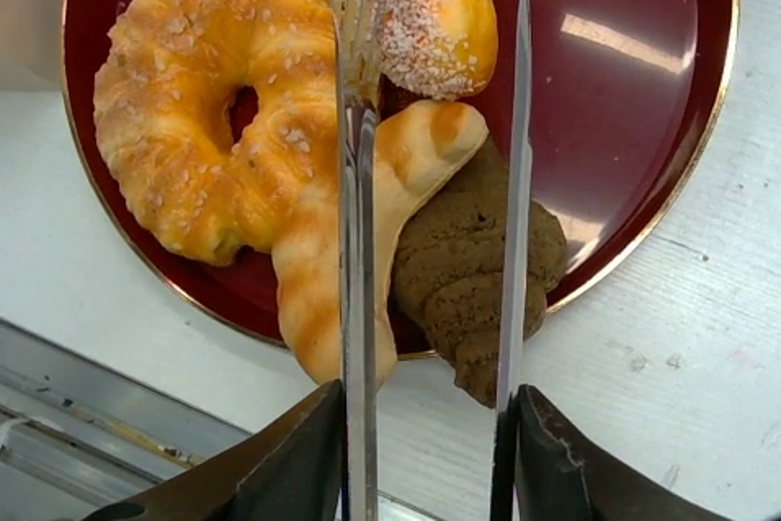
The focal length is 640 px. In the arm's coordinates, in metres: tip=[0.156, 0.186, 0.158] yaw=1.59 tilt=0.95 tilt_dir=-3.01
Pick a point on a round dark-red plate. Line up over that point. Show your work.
Round dark-red plate: pixel (636, 5)
Spot straight below the gripper: (471, 388)
Error right in the picture ≈ 0.064 m
Error up in the picture ≈ 0.169 m
Picture right, in the arm's axes = (cos(yaw), sin(yaw)) = (cos(1.59), sin(1.59)) = (-0.019, 1.000)
Picture up, in the arm's axes = (-sin(yaw), cos(yaw)) = (-1.000, -0.019)
Move = error right × picture right + error up × picture up = 0.064 × (-0.019, 1.000) + 0.169 × (-1.000, -0.019) = (-0.170, 0.061) m
Target = tip + move = (0.156, 0.186) + (-0.170, 0.061) = (-0.014, 0.247) m
Length of the move = √((-0.170)² + 0.061²) = 0.181 m
Lined up already (within 0.02 m)? 0.181 ≥ 0.02, so no
